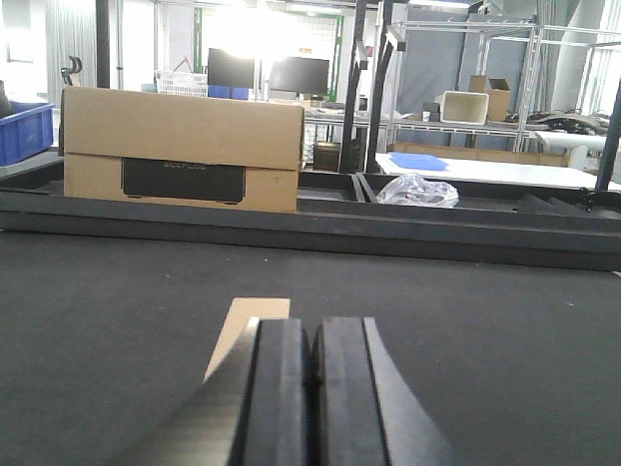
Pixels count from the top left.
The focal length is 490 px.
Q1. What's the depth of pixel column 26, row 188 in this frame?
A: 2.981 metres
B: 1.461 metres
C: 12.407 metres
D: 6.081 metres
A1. B

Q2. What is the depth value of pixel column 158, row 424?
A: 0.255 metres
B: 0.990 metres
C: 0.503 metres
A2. C

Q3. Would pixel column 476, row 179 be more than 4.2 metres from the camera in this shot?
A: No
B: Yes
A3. A

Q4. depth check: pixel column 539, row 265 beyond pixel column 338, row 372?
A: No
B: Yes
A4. B

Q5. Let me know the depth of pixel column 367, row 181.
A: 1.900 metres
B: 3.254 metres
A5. A

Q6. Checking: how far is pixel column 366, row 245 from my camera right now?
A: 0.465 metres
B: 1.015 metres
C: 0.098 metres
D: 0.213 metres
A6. B

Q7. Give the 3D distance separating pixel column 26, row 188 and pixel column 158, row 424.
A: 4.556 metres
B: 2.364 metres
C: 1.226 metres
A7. C

